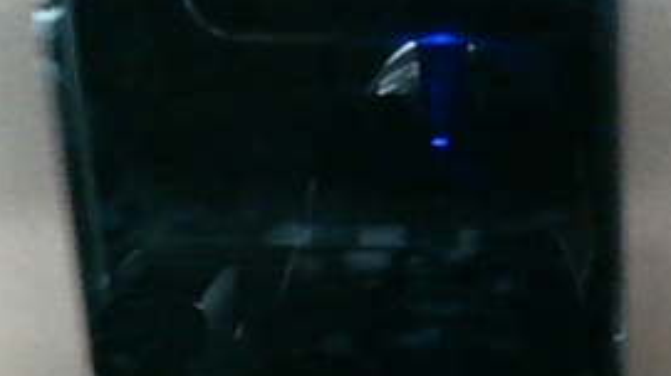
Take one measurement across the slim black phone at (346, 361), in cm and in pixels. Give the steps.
True size ≈ 6.8 cm
Opposite edges: (95, 363), (617, 359)
Size in pixels = √((617 - 95)² + (363 - 359)²) = 522 px
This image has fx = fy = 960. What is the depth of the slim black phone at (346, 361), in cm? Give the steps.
Depth = focal length × true size / size in pixels = 960 × 6.8 / 522 = 12.5 cm
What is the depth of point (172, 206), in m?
0.119
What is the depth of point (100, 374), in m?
0.126
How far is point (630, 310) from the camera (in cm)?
13.5
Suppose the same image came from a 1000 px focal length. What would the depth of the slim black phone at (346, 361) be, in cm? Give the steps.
Depth = focal length × true size / size in pixels = 1000 × 6.8 / 522 = 13.0 cm
